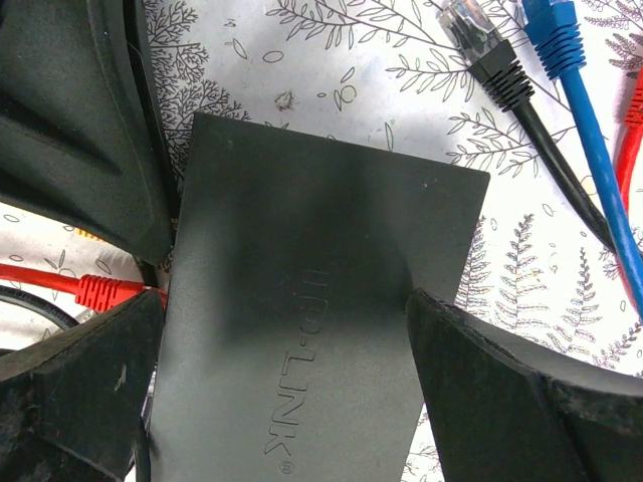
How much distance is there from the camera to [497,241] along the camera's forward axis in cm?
18.3

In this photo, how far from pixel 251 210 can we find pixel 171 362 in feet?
0.20

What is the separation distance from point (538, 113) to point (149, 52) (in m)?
0.14

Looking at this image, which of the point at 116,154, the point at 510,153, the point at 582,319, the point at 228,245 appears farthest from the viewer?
the point at 582,319

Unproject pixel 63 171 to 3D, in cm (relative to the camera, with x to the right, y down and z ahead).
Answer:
(-7.4, -2.0, 11.9)

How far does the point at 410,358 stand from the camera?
0.527ft

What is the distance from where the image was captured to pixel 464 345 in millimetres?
103

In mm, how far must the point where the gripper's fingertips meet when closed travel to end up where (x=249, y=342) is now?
20

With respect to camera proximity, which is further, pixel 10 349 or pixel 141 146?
pixel 10 349

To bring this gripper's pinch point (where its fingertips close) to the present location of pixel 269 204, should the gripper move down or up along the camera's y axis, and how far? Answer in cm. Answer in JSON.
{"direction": "up", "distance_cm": 3.2}

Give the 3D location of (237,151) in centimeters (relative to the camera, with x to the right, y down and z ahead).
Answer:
(-2.7, -2.8, 13.6)

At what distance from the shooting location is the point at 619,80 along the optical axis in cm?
17.5

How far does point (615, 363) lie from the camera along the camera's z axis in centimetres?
20.4

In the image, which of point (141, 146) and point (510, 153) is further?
point (510, 153)

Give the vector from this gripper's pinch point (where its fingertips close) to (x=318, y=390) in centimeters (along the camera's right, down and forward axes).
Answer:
(1.2, 3.5, 1.0)

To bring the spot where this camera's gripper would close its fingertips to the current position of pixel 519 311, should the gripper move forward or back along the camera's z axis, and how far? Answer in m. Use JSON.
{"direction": "forward", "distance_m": 0.043}

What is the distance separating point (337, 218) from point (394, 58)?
0.07 meters

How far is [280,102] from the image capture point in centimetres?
16.0

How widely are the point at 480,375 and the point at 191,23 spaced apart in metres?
0.14

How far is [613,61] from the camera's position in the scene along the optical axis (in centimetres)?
17.3

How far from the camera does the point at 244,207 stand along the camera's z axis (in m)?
0.14

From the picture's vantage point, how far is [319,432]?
0.533 feet

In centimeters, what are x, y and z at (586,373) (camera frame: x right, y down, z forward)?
(4.7, 2.4, 8.1)

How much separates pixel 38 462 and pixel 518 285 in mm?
178

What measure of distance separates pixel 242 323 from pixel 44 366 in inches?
2.98

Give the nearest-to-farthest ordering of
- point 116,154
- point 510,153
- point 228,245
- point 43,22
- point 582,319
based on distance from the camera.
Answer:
1. point 43,22
2. point 116,154
3. point 228,245
4. point 510,153
5. point 582,319

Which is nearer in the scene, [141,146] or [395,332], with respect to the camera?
[141,146]
